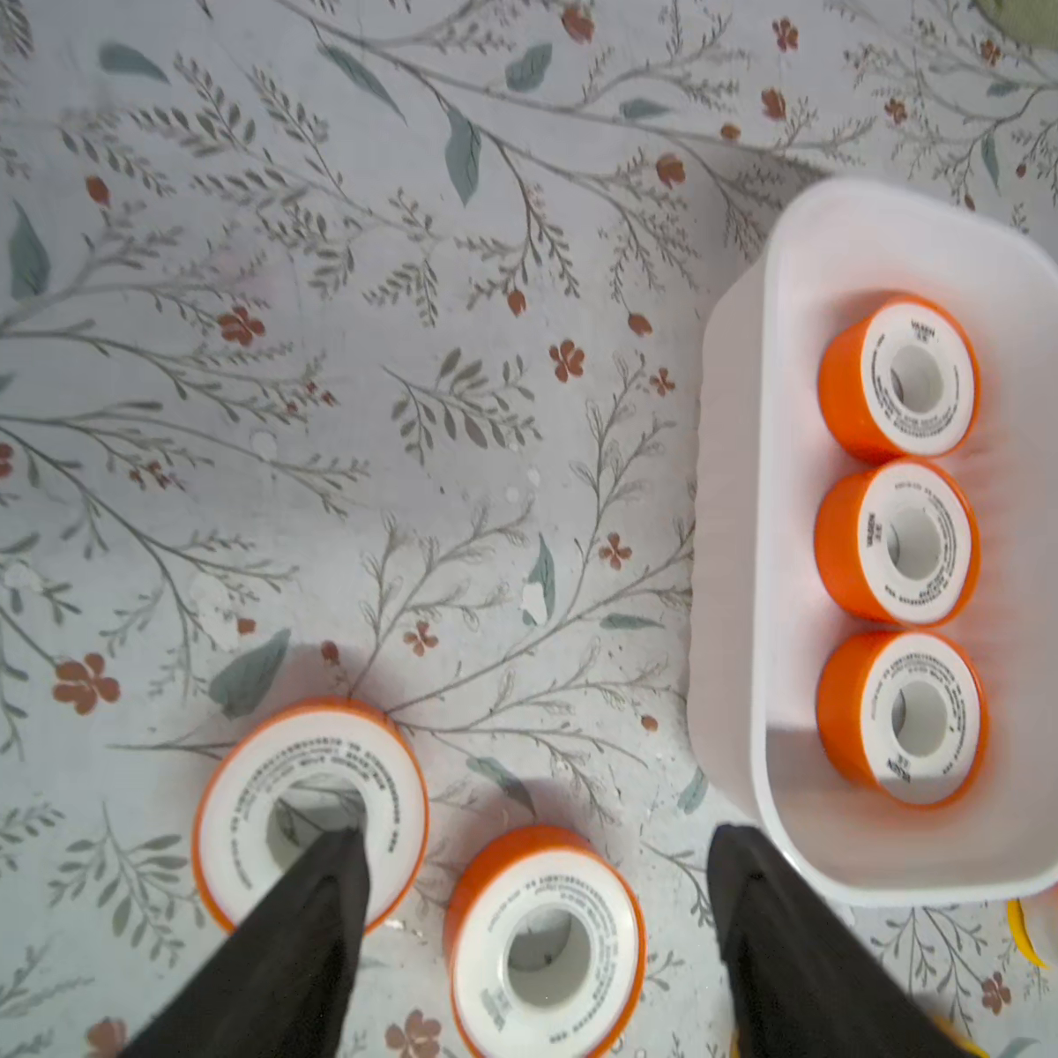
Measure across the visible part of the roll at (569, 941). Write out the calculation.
Physical size ≈ 7.1 cm
Opposite edges: (444, 941), (644, 941)
Size in pixels = 644 - 444 = 200 px
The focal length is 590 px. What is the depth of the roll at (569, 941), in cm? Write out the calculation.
Depth = focal length · physical size / size in pixels = 590 · 7.1 / 200 = 20.9 cm
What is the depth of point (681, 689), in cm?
25.0
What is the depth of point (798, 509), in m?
0.27
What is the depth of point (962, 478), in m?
0.28
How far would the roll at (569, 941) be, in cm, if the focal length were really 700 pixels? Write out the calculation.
Depth = focal length · physical size / size in pixels = 700 · 7.1 / 200 = 24.9 cm
